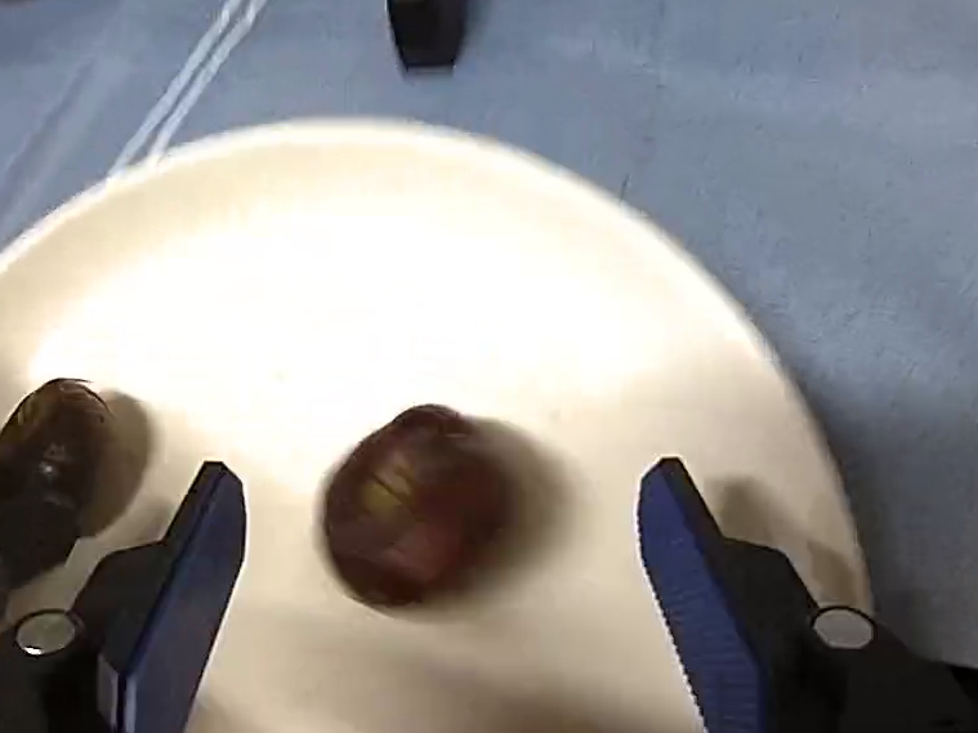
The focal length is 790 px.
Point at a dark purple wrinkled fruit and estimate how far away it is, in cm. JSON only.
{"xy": [409, 512], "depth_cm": 14.5}
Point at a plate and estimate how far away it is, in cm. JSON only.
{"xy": [273, 290], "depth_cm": 20.1}
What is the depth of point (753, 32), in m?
0.206
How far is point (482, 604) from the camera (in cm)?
15.2
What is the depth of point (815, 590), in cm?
11.5
